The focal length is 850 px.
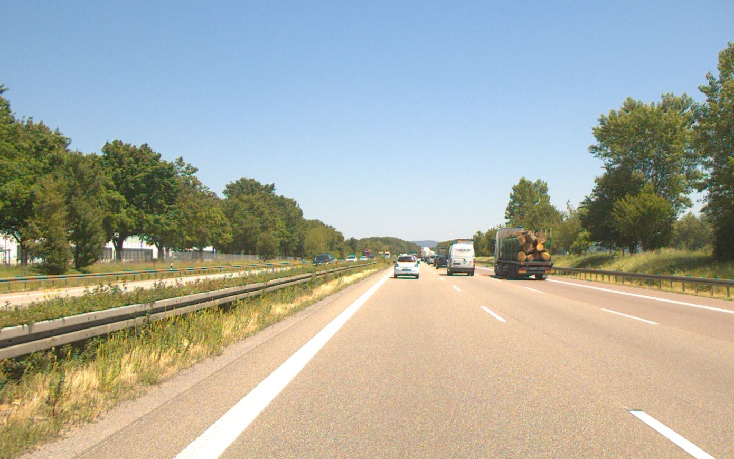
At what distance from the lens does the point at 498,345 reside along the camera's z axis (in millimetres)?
14760

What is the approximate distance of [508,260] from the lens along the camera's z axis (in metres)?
64.9

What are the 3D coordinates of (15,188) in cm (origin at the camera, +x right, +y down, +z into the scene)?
(-2872, -319, 7203)

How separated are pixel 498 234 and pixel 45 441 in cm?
6573

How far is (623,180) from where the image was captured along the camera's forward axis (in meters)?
77.4

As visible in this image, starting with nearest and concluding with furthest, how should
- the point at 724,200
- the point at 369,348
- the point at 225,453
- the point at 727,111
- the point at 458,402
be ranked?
the point at 225,453 → the point at 458,402 → the point at 369,348 → the point at 724,200 → the point at 727,111

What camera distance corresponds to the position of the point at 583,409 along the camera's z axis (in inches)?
339

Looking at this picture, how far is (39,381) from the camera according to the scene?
900 centimetres

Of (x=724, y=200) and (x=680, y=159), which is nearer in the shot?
(x=724, y=200)

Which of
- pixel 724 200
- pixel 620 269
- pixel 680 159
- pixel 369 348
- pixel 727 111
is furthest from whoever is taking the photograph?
pixel 680 159

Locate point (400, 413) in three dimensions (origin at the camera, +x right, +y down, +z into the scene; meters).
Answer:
(0.32, 1.72, 8.31)

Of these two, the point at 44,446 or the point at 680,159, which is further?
the point at 680,159

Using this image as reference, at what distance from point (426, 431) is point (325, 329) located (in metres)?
10.3

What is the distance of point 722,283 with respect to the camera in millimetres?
35452

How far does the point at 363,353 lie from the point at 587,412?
565 centimetres

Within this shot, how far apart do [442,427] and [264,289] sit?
1655cm

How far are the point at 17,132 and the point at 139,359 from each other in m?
72.7

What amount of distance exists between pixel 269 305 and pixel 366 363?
31.9 feet

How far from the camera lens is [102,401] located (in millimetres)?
8773

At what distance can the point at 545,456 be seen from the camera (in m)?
6.48

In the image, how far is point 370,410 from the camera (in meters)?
8.49

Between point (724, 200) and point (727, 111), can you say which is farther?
point (727, 111)

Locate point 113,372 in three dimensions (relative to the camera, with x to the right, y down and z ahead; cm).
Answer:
(-282, 153, 970)
